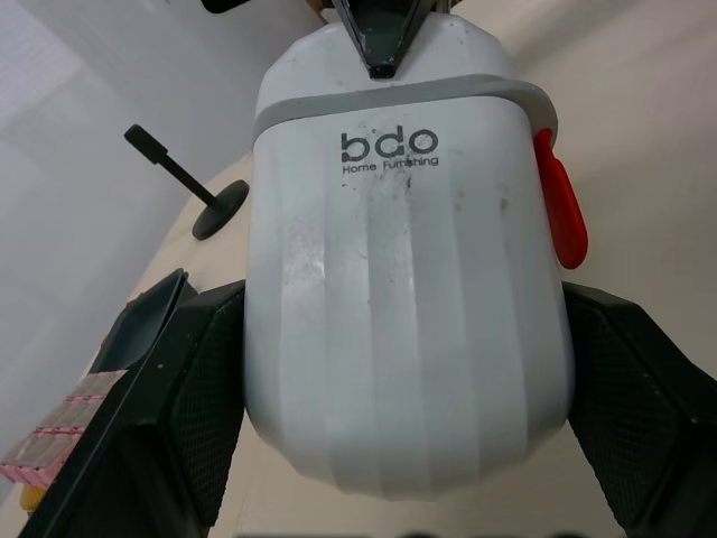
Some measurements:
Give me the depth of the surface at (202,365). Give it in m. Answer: Maybe 0.068m.
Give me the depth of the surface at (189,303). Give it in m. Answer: Maybe 0.079m.
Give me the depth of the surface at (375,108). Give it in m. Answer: Maybe 0.087m.
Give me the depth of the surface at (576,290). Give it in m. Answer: Maybe 0.083m.
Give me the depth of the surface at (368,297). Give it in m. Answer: Maybe 0.072m.
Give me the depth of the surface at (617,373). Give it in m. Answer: Maybe 0.068m.
